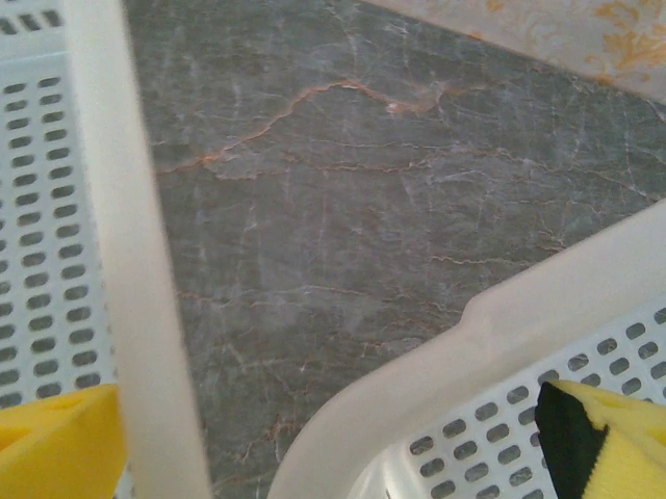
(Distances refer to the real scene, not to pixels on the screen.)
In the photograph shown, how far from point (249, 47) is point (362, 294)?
134 mm

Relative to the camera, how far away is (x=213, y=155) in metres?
0.189

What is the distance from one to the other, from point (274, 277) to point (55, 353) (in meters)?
0.097

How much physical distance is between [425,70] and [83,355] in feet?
0.671

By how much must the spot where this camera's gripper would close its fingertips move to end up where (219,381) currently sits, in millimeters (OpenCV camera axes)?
(-46, 19, 76)

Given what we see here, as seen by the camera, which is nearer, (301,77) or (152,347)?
(152,347)

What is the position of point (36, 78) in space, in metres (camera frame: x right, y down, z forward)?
(-0.141, -0.083, 0.197)

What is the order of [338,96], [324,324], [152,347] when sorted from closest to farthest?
[152,347] < [324,324] < [338,96]

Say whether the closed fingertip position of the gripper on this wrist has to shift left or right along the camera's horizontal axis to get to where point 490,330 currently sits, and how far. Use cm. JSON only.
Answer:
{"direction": "right", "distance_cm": 3.2}

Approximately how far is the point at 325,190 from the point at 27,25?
0.509 ft

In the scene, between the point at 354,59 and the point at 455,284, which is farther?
the point at 354,59

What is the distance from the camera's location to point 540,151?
193 mm

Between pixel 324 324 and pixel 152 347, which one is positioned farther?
pixel 324 324

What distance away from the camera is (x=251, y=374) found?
0.171 metres

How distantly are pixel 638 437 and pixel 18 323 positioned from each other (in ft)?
0.696

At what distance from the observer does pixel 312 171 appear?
190 millimetres

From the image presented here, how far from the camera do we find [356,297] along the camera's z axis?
179 mm

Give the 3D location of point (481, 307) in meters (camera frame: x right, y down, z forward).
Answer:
(0.031, 0.012, 0.084)

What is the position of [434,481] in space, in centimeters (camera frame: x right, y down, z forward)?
(4.3, 9.4, 16.5)

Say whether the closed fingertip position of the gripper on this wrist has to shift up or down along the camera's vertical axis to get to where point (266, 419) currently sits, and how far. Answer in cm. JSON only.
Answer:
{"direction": "down", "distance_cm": 3.5}

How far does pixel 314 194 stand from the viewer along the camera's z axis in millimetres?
188

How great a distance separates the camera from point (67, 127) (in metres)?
0.192

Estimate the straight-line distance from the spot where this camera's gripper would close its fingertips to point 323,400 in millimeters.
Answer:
82

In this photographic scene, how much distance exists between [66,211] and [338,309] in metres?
0.131

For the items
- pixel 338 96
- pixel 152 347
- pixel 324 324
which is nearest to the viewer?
pixel 152 347

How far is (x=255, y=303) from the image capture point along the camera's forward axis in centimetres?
17.7

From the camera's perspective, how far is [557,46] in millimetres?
201
